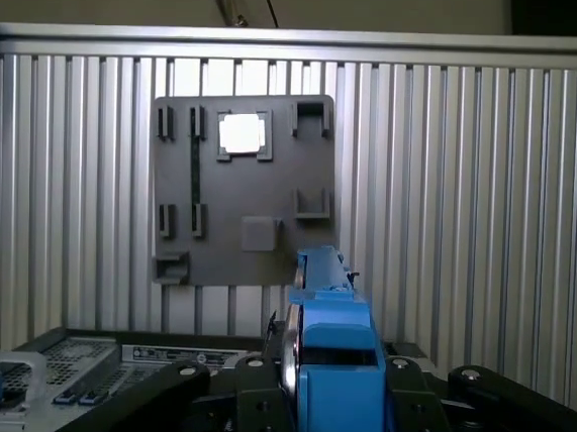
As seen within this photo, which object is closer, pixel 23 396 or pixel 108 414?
pixel 108 414

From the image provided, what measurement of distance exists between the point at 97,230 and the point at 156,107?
6.23 inches

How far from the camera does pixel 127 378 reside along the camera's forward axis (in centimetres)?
41.8

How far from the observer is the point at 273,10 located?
4.192 feet

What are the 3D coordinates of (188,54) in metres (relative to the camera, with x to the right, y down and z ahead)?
(-0.116, -0.188, 0.463)

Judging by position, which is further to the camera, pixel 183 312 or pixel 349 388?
pixel 183 312

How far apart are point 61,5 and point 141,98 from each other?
115.3cm

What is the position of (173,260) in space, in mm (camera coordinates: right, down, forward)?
(-126, 49, 440)

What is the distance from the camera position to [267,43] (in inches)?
18.36

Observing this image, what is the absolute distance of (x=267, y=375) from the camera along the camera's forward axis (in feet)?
0.344

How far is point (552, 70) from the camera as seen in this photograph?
18.29 inches

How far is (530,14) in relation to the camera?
1184 millimetres

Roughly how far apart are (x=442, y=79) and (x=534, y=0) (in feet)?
3.389

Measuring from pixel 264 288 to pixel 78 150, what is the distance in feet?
0.885

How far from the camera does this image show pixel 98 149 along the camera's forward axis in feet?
1.524

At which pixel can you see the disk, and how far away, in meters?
(334,367), 0.106 meters

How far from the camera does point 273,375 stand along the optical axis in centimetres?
10.5

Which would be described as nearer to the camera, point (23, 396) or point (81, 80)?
point (23, 396)
